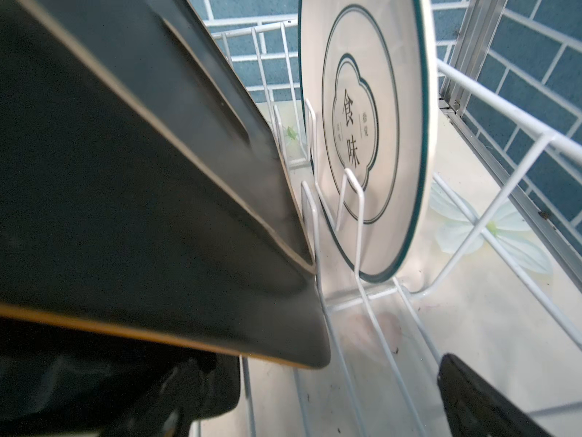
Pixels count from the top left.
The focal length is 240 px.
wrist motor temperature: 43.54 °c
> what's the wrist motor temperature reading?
the wrist motor is at 43.54 °c.
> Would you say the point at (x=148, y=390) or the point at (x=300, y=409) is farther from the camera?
point at (x=300, y=409)
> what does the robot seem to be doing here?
it seems to be placing dishes in a wire rack or taking them out.
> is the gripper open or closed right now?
it's open
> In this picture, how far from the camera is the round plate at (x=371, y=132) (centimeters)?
13.2
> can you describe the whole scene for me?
a white wire dish rack holds a round white plate with a dark green rim and chinese characters, standing upright next to some dark, square-edged dishes. there's a pale surface with a flower pattern under the rack, and blue brick-patterned walls behind it. two dark gripper fingers show at the bottom of the view.
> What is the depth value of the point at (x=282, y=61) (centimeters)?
38.3
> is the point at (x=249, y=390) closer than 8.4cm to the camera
no
